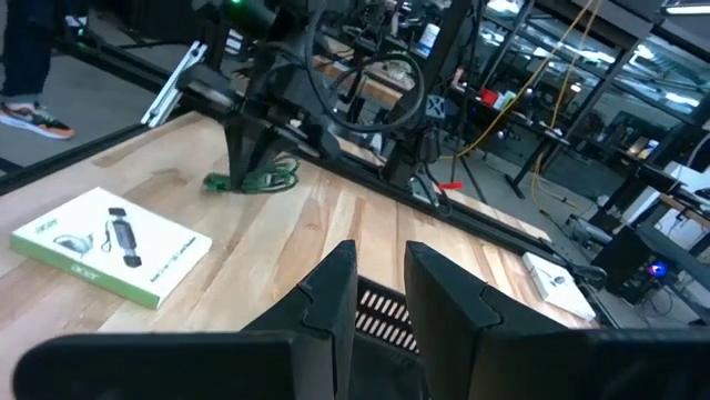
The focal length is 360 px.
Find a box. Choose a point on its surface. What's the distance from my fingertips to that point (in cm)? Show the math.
Where the fingertips would meet: pixel (388, 258), depth ≈ 10.9 cm
Box: pixel (100, 238), depth ≈ 28.6 cm
Ahead = object depth − fingertip depth = 28.6 − 10.9 = 17.7 cm
Right of the fingertips ≈ -21.3 cm
Down from the fingertips ≈ 1.5 cm
Distance = √(ahead² + right² + down²) = √(17.7² + (-21.3)² + 1.5²) = 27.7 cm
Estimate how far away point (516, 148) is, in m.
4.129
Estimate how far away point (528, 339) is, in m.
0.047
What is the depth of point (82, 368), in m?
0.034
